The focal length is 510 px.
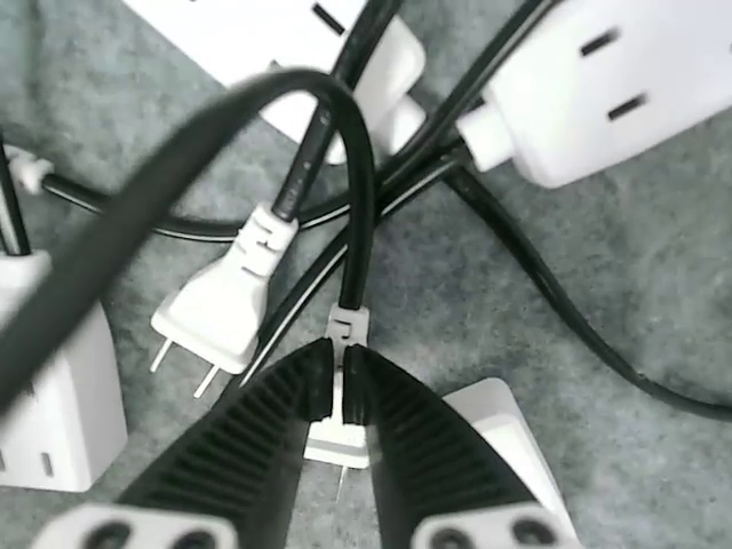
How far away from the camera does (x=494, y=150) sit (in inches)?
3.96

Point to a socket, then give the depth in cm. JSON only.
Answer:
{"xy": [606, 79], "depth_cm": 9.0}

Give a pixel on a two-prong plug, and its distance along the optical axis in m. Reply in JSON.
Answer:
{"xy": [332, 440], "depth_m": 0.130}

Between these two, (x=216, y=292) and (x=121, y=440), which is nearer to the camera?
(x=216, y=292)

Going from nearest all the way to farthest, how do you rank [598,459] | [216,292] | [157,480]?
1. [157,480]
2. [216,292]
3. [598,459]

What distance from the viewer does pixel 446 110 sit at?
4.03 inches

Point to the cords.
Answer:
(356, 195)

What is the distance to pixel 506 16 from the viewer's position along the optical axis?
0.10 m

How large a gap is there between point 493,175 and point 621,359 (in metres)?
0.05

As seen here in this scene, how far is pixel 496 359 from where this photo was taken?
129mm

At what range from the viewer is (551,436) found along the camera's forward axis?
135mm

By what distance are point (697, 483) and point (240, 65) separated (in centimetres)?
15.1

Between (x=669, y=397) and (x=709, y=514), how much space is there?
43 mm

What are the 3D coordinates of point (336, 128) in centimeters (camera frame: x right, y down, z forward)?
(-0.7, -2.6, 9.0)

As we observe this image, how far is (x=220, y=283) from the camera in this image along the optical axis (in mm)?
114

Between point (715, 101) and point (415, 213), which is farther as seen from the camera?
point (415, 213)

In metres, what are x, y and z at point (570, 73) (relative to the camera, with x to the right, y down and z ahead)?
(0.033, -0.035, 0.090)

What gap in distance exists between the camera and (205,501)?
8.0 cm

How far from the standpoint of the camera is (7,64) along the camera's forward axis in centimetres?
11.3
